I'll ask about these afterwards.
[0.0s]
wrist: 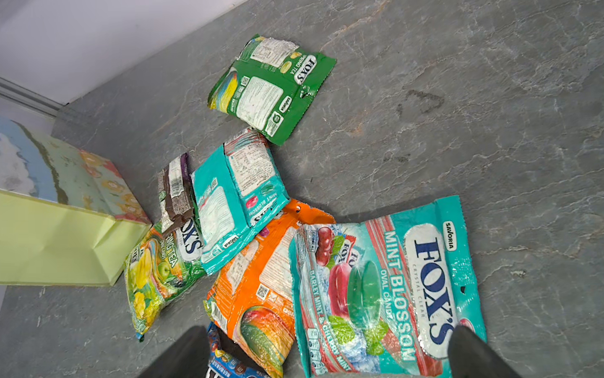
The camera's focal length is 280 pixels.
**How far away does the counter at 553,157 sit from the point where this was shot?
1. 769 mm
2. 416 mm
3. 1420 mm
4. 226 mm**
4

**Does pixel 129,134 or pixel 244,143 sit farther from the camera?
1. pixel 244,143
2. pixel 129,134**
2

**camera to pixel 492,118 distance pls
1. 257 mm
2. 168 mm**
1

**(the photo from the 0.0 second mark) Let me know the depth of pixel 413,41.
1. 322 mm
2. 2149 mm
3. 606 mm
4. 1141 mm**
1

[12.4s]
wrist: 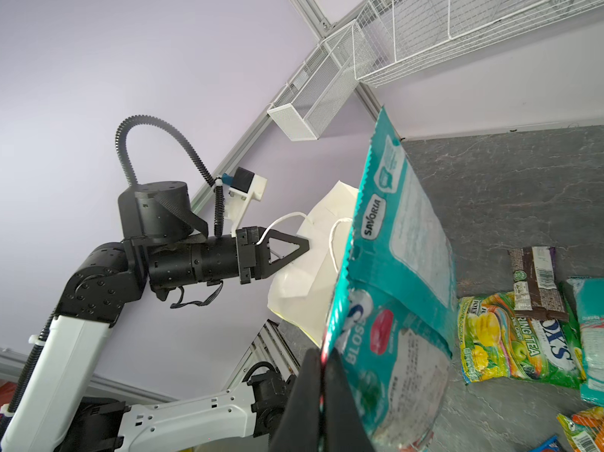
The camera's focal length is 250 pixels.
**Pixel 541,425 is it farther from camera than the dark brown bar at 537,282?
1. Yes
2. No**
2

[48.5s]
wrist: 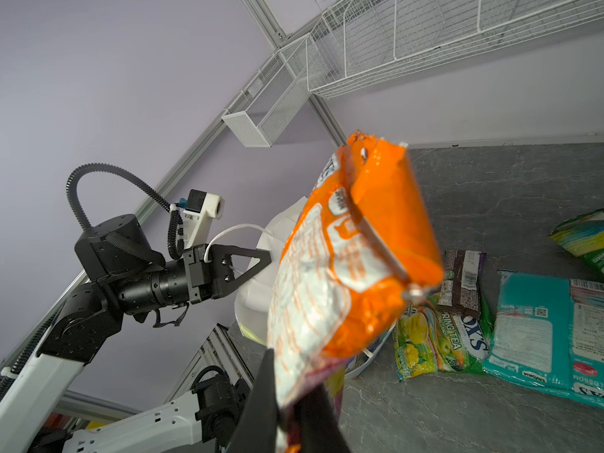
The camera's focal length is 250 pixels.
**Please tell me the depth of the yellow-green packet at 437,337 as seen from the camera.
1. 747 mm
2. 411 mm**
2

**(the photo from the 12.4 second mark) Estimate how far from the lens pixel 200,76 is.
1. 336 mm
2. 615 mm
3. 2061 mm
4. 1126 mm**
2

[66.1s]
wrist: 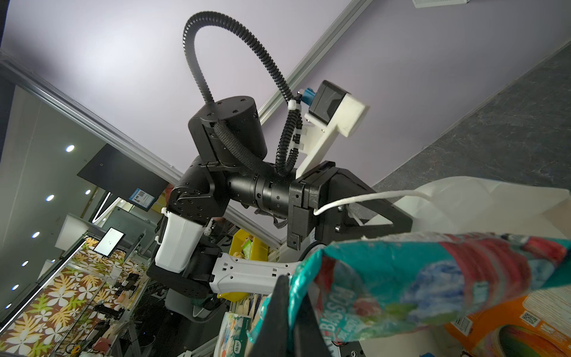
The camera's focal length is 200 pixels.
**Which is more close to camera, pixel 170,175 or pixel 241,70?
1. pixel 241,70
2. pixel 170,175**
1

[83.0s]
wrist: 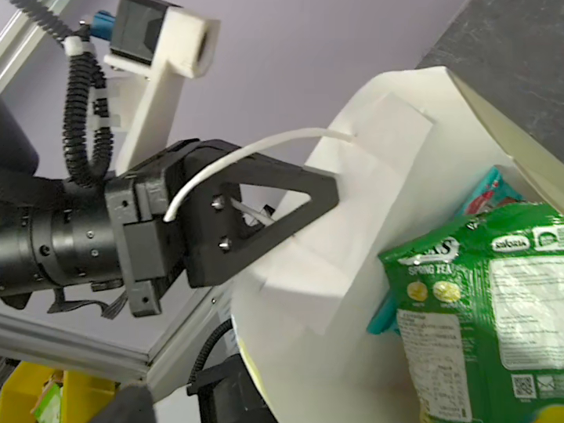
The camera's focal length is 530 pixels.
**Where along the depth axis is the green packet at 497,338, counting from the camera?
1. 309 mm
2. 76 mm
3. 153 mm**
1

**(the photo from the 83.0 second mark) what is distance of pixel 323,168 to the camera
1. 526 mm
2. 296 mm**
2

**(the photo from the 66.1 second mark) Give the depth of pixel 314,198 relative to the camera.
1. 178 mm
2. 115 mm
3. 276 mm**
1

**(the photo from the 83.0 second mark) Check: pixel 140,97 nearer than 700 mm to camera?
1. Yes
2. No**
1

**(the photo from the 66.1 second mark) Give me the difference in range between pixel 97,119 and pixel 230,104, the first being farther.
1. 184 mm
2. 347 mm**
2

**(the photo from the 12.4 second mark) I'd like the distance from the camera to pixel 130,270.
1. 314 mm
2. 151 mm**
1

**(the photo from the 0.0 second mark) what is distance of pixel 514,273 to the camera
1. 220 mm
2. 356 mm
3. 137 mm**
1

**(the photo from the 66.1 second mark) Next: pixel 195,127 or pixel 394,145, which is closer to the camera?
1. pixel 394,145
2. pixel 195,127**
2

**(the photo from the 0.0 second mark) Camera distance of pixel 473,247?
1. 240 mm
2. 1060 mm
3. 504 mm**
1

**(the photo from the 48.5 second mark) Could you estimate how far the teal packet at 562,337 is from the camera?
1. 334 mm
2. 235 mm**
1

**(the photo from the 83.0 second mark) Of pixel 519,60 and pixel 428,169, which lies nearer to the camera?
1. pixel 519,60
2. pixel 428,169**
2

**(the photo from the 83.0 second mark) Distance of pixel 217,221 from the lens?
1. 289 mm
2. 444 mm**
1

